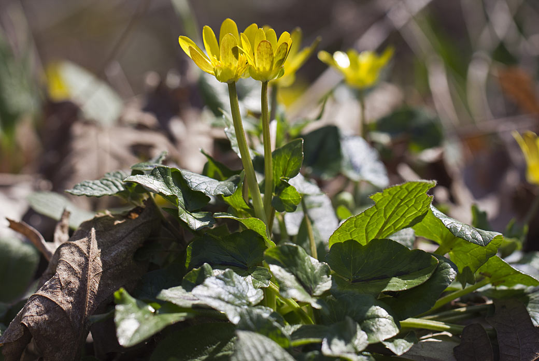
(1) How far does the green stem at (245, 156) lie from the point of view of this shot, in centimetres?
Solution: about 18.9 cm
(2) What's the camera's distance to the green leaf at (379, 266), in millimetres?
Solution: about 192 mm
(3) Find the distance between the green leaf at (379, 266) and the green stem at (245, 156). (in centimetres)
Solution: about 5.2 cm
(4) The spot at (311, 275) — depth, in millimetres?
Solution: about 179 mm
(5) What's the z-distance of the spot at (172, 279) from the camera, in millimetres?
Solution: about 192 mm
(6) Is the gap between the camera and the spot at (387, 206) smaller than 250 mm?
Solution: yes
